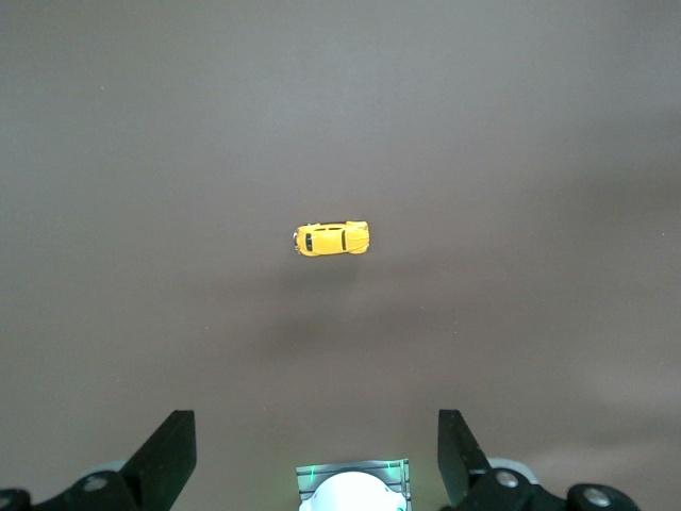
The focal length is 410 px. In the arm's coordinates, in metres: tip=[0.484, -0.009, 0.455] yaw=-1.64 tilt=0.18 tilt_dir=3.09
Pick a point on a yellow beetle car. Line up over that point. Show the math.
Yellow beetle car: at (332, 238)
Going straight down, the gripper lands at: (335, 220)
Gap right in the image ≈ -0.005 m
Gap up in the image ≈ -0.021 m
Image right, in the arm's axes = (cos(yaw), sin(yaw)) = (cos(-1.64), sin(-1.64)) = (-0.069, -0.998)
Image up, in the arm's axes = (-sin(yaw), cos(yaw)) = (0.998, -0.069)
Move = gap right × image right + gap up × image up = -0.005 × (-0.069, -0.998) + (-0.021) × (0.998, -0.069) = (-0.021, 0.006) m
Goal = tip + move = (0.484, -0.009) + (-0.021, 0.006) = (0.463, -0.003) m
Distance to move = √((-0.021)² + 0.006²) = 0.022 m
Lined up to begin with (within 0.02 m)? 0.022 ≥ 0.02, so no
